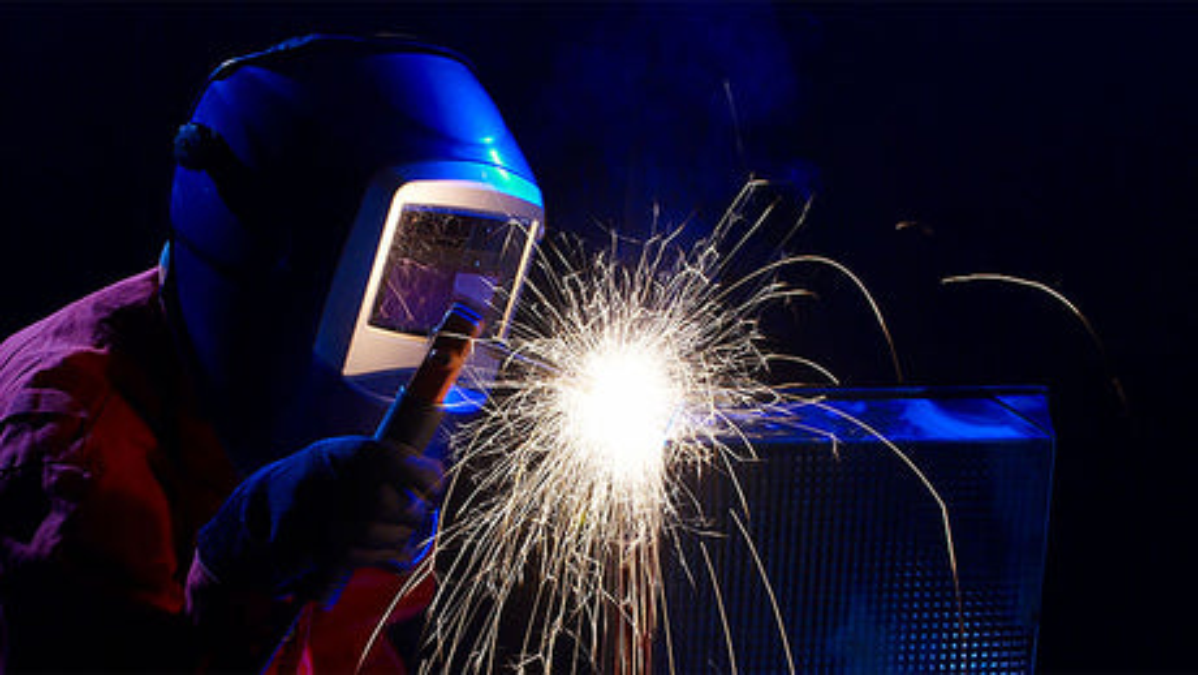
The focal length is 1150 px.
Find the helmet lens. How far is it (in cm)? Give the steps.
Pixel: (449, 267)
Edges: (371, 311), (532, 228)
Apparent size = sqrt((532 - 371)^2 + (311 - 228)^2) = 181 px
True size: about 14.5 cm
Depth = focal length * true size / apparent size = 1150 * 14.5 / 181 = 92.1 cm
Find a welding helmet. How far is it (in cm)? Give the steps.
Pixel: (342, 215)
Edges: (191, 350), (483, 89)
Apparent size = sqrt((483 - 191)^2 + (350 - 89)^2) = 392 px
True size: about 28.9 cm
Depth = focal length * true size / apparent size = 1150 * 28.9 / 392 = 84.8 cm
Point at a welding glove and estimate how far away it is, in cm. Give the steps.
Pixel: (321, 517)
Edges: (199, 559), (441, 475)
Apparent size = sqrt((441 - 199)^2 + (559 - 475)^2) = 256 px
True size: about 17.7 cm
Depth = focal length * true size / apparent size = 1150 * 17.7 / 256 = 79.5 cm
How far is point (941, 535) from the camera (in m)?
0.806
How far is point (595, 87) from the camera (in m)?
1.087
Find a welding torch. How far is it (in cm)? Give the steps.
Pixel: (431, 394)
Edges: (412, 564), (457, 303)
Apparent size = sqrt((457 - 412)^2 + (564 - 303)^2) = 265 px
True size: about 17.7 cm
Depth = focal length * true size / apparent size = 1150 * 17.7 / 265 = 76.8 cm
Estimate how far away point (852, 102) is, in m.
1.095
